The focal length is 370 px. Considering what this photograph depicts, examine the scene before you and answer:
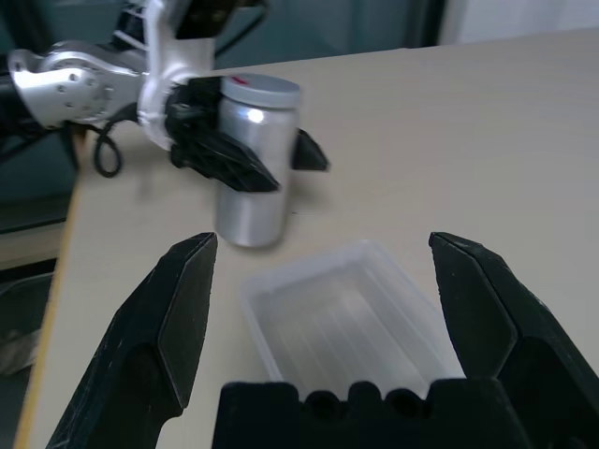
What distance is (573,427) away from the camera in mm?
65

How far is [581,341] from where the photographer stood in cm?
23.7

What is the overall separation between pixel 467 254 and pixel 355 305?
0.565 ft

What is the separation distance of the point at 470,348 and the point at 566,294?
235mm

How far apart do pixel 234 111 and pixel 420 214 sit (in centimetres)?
20.3

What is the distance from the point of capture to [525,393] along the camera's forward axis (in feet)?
0.250

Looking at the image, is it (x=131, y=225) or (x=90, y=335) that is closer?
(x=90, y=335)

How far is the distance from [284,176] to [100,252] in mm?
185

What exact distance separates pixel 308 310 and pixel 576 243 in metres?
0.239

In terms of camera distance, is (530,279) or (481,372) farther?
(530,279)

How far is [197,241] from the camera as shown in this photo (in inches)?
4.49

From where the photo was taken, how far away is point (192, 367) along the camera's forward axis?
98 mm

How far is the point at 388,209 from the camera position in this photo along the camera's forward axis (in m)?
0.366

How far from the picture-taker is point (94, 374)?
7.1 centimetres

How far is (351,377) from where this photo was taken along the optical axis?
221 mm

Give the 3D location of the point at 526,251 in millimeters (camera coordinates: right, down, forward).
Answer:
(195, 23, 308)

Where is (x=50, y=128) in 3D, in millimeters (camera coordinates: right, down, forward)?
(-200, -78, 301)

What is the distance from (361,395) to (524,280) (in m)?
0.275

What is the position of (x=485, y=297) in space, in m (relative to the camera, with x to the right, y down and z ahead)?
(0.046, 0.018, 0.088)

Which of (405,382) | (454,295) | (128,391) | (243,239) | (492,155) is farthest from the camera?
(492,155)

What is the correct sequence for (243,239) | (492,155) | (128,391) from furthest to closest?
(492,155), (243,239), (128,391)

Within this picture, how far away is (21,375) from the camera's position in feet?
2.441
